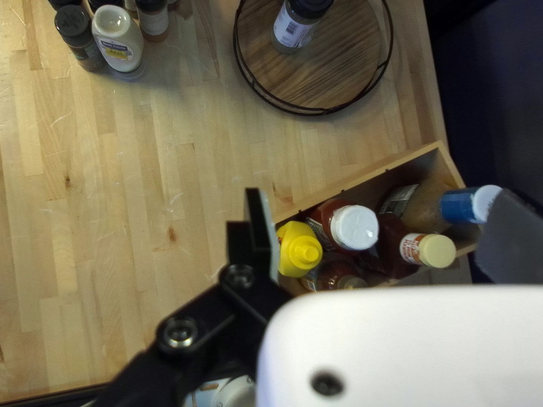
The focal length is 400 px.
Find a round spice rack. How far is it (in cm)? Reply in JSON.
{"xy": [310, 82], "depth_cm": 60.1}
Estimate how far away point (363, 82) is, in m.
0.608
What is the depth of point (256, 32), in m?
0.598
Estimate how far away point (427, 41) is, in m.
0.650
